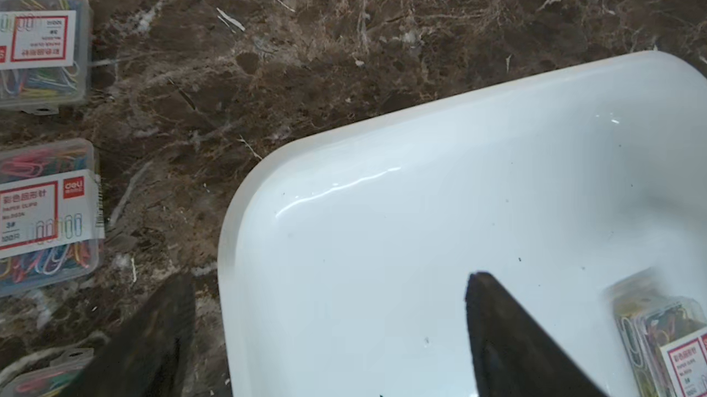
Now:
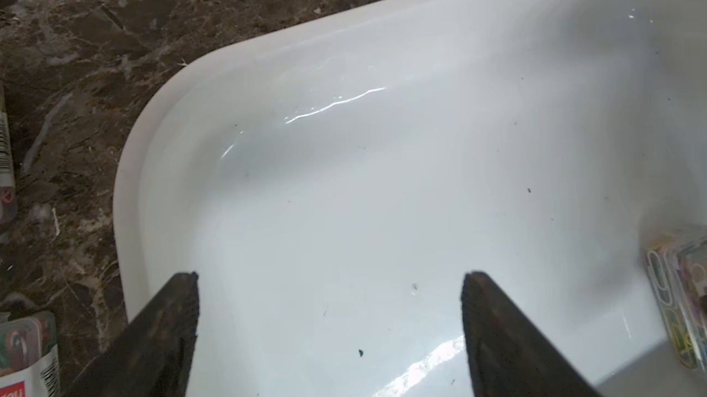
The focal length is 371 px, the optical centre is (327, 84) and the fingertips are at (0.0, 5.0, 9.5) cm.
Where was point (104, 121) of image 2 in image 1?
[177, 185]
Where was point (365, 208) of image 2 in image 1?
[388, 269]
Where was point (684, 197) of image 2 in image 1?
[647, 271]
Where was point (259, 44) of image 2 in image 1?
[318, 139]
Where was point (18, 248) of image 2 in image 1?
[102, 292]
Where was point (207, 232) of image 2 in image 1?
[260, 285]
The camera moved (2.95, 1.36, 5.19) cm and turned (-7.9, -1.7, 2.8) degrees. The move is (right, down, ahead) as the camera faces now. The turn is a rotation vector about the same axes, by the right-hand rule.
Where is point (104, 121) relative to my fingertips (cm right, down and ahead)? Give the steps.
Same point in image 1: (177, 185)
Lens distortion: small
Corrected for the turn = (177, 185) rotated by (7.9, 1.7, -2.8) degrees = (197, 138)
Shift in x = 197 - 104 = 93 px
Pixels from centre = 197 - 327 = -130 px
Depth = (focal length × move right - pixels from centre × move ahead) / shift = (371 × 2.95 - (-130) × 5.19) / 93 = (1094.45 - (-674.7)) / 93 = 1769.15 / 93 = 19.0 cm
Right of the camera = (x - centre x) × depth / focal length = (104 - 327) × 19.0 / 371 = -11.4 cm
Down from the camera = (y - centre y) × depth / focal length = (121 - 84) × 19.0 / 371 = 1.9 cm
Offset = (right, down, depth) - fingertips = (-11.4, 1.9, 19.0) - (0.0, 5.0, 9.5) = (-11.4, -3.1, 9.5) cm
Between the fingers? no
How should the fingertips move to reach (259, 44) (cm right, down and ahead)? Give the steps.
Same point in image 1: (318, 139)
Lens distortion: small
Corrected for the turn = (318, 139) rotated by (7.9, 1.7, -2.8) degrees = (330, 88)
Shift in x = 330 - 259 = 71 px
Pixels from centre = 330 - 327 = 3 px
Depth = (focal length × move right - pixels from centre × move ahead) / shift = (371 × 2.95 - 3 × 5.19) / 71 = (1094.45 - 15.57) / 71 = 1078.88 / 71 = 15.2 cm
Right of the camera = (x - centre x) × depth / focal length = (259 - 327) × 15.2 / 371 = -2.8 cm
Down from the camera = (y - centre y) × depth / focal length = (44 - 84) × 15.2 / 371 = -1.6 cm
Offset = (right, down, depth) - fingertips = (-2.8, -1.6, 15.2) - (0.0, 5.0, 9.5) = (-2.8, -6.6, 5.7) cm
Between the fingers? no
